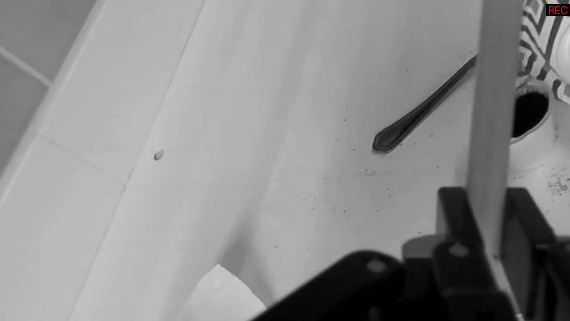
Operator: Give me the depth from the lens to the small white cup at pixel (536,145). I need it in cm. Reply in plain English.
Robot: The small white cup at pixel (536,145) sits 35.4 cm from the camera.
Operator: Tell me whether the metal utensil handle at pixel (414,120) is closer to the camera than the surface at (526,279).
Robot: No
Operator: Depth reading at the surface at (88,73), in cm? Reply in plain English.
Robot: The estimated depth of the surface at (88,73) from the camera is 60.8 cm.
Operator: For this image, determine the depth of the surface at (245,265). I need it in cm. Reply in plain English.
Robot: The camera's distance to the surface at (245,265) comes out to 48.2 cm.
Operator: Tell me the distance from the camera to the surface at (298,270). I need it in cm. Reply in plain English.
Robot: In camera coordinates, the surface at (298,270) has a depth of 44.9 cm.
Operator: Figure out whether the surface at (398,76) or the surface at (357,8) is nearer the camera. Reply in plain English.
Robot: Between the surface at (357,8) and the surface at (398,76), the one more in the foreground is the surface at (398,76).
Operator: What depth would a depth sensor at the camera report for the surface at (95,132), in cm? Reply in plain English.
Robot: The surface at (95,132) is at a depth of 60.9 cm.
